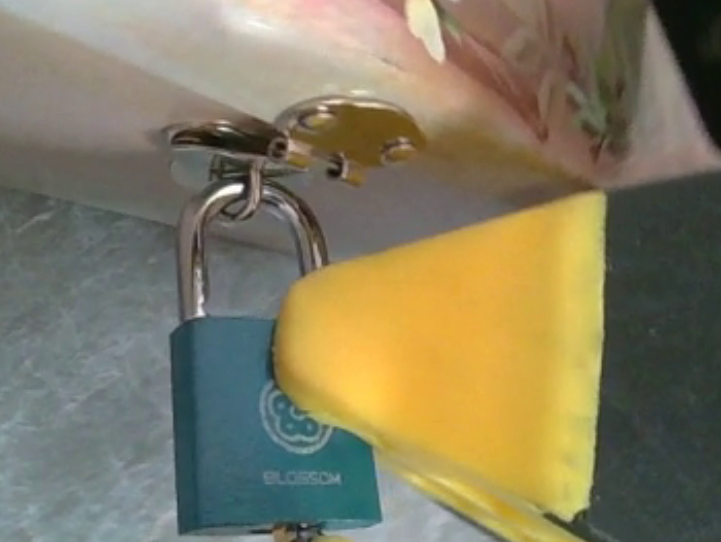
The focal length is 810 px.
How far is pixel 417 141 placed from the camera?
0.343ft

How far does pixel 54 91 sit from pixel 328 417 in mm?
50

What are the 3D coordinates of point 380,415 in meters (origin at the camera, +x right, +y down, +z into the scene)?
(0.002, 0.016, 0.090)

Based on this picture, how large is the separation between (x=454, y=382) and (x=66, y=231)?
0.094 meters

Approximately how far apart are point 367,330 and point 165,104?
0.036m

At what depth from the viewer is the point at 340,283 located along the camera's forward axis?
96mm

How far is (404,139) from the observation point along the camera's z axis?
0.103 metres

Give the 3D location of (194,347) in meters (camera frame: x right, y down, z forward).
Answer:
(-0.019, 0.009, 0.093)

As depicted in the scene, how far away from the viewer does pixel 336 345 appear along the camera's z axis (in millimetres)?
93

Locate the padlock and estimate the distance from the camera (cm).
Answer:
[272,431], 9.2 cm

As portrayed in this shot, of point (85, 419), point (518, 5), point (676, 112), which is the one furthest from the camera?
point (676, 112)

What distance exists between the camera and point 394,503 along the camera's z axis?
0.735ft

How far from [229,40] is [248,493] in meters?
0.048

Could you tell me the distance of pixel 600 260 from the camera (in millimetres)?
87

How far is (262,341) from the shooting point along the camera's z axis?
9.6 cm

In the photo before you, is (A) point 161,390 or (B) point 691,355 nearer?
(B) point 691,355

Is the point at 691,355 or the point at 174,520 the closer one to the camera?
the point at 691,355

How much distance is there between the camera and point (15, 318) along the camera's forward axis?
0.141 meters

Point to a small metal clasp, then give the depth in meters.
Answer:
[285, 137], 0.100 meters
